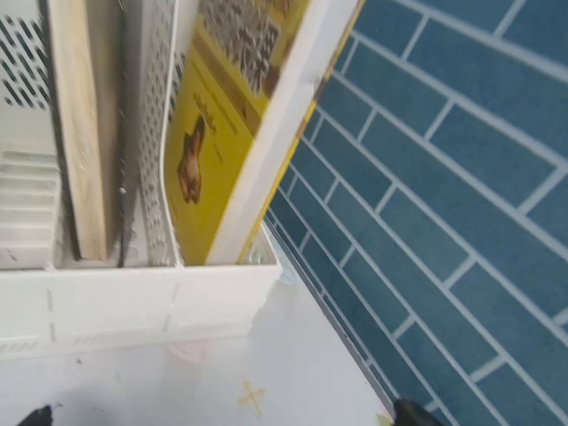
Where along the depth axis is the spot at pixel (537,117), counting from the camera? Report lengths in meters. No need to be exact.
It's about 0.30 m away.

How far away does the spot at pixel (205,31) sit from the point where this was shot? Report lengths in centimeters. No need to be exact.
33 cm, roughly.

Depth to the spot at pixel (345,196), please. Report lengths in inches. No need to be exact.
About 18 in.

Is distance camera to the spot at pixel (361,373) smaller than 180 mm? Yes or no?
No

